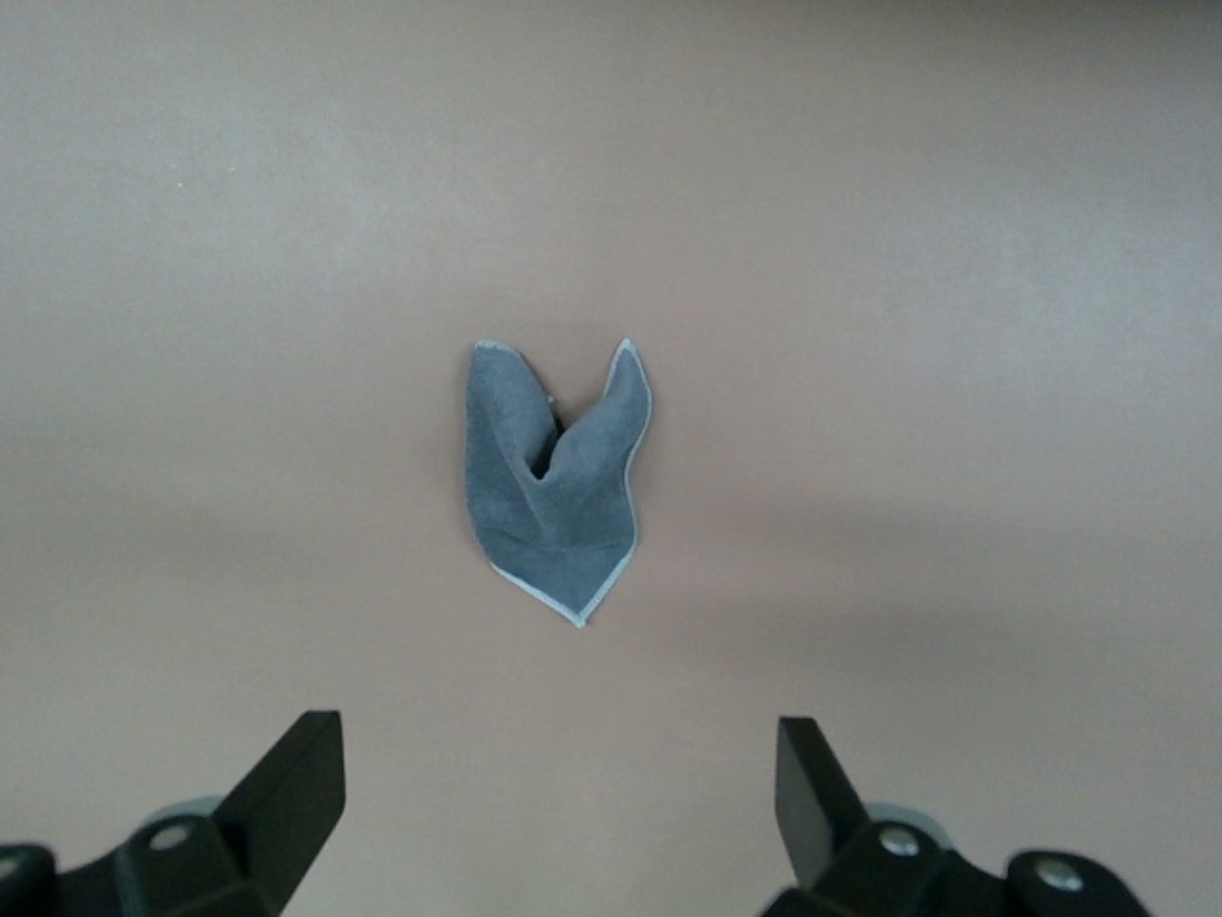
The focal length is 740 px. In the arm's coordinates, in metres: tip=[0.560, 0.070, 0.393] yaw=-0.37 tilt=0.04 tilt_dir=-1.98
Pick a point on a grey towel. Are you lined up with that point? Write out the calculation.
Grey towel: at (548, 501)
Where the gripper would land: (595, 473)
Offset right in the image ≈ -0.029 m
Offset up in the image ≈ -0.013 m
Image right, in the arm's axes = (cos(yaw), sin(yaw)) = (cos(-0.37), sin(-0.37)) = (0.932, -0.362)
Image up, in the arm's axes = (-sin(yaw), cos(yaw)) = (0.362, 0.932)
Move = offset right * image right + offset up * image up = -0.029 * (0.932, -0.362) + (-0.013) * (0.362, 0.932) = (-0.032, -0.002) m
Goal = tip + move = (0.560, 0.070) + (-0.032, -0.002) = (0.528, 0.068) m
Distance to move = sqrt((-0.032)^2 + (-0.002)^2) = 0.032 m
Lined up (within 0.02 m)? 0.032 >= 0.02, so no
